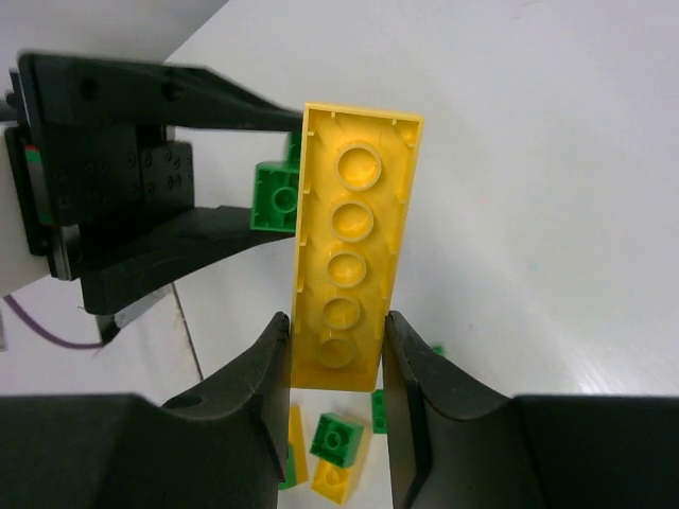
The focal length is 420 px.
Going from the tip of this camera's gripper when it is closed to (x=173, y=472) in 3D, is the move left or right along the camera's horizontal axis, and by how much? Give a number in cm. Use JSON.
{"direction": "left", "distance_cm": 1.9}

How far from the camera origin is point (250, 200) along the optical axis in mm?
484

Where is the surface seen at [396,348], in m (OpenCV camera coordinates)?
(0.014, 0.024, 0.111)

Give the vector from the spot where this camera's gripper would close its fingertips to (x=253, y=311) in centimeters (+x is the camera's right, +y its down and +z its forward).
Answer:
(-9.3, 3.3, 28.3)

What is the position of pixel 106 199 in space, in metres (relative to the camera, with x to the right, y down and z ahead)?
(-0.101, -0.024, 0.175)

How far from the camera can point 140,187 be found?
0.195m

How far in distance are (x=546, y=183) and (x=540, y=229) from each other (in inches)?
1.58

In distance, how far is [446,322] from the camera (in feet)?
1.136

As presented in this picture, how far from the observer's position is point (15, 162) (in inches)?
5.74

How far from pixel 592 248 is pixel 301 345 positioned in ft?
0.888

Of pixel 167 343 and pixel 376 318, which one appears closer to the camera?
pixel 376 318

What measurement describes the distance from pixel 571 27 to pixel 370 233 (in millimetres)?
370

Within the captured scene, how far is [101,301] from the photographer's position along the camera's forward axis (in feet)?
0.544

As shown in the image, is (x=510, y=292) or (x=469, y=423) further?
(x=510, y=292)

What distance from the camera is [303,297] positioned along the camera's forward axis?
0.135 meters

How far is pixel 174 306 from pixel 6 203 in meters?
0.347

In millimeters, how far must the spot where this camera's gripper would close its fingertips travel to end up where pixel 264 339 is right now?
40

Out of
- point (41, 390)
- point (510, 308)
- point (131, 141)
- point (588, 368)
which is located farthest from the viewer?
point (41, 390)

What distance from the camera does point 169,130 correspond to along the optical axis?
22.1 cm

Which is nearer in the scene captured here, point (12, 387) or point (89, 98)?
point (89, 98)

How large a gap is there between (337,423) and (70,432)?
313 mm

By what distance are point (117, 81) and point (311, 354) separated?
12.0 centimetres

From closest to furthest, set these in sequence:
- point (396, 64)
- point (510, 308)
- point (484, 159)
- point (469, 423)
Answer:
point (469, 423), point (510, 308), point (484, 159), point (396, 64)

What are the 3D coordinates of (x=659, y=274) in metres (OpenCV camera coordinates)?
(0.223, 0.012, 0.292)

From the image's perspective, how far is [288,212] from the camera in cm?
20.8

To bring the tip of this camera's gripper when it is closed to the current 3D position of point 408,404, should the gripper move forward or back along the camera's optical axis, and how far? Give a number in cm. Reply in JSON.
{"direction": "back", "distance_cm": 5.9}

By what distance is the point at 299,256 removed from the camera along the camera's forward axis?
12.7 centimetres
